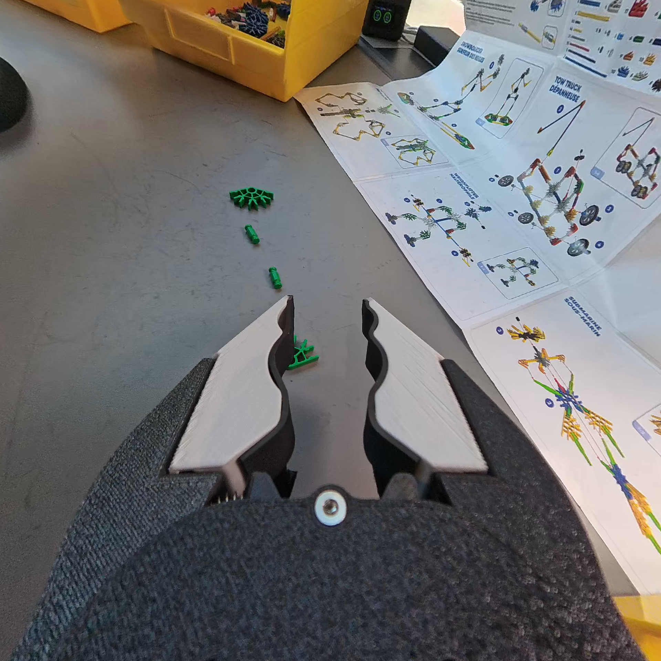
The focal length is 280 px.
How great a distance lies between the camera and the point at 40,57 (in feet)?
0.984

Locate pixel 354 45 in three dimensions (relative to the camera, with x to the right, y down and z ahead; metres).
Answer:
(0.040, -0.472, 0.459)

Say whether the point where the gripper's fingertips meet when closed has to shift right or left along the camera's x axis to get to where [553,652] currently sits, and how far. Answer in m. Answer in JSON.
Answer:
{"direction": "right", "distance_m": 0.030}

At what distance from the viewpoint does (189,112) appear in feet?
0.976

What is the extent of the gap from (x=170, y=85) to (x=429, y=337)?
398 mm

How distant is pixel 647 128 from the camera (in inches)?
8.65

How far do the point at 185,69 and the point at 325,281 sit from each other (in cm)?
34.5

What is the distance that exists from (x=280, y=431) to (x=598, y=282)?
33.2 centimetres

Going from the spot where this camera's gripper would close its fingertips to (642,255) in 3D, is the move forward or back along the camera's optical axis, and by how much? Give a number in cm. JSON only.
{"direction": "forward", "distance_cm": 8.0}

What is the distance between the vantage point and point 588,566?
0.048 meters

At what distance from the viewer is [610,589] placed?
0.507 feet

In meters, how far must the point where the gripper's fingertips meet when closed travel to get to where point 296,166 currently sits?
0.206

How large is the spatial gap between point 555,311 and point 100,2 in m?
0.600

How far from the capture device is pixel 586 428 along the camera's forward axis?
199 mm

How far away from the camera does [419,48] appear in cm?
49.1

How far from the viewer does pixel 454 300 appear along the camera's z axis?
9.28 inches

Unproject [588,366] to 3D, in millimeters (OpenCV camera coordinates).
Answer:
(209, 29, 225)

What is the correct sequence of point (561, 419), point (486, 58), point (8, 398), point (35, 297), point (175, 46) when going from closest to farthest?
point (8, 398)
point (35, 297)
point (561, 419)
point (175, 46)
point (486, 58)

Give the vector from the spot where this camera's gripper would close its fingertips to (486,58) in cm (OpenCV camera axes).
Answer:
(19.8, -33.0, 19.9)

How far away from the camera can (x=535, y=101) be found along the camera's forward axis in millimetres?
303

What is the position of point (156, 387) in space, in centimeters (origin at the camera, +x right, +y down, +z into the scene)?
(-10.4, 3.4, 16.5)

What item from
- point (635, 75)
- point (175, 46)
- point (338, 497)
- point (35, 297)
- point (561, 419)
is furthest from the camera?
point (175, 46)

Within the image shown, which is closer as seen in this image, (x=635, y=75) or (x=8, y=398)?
(x=8, y=398)

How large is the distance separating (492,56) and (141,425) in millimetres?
519

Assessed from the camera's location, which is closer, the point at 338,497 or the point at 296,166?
the point at 338,497

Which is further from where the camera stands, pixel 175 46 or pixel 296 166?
pixel 175 46

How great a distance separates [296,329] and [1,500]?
0.167 m
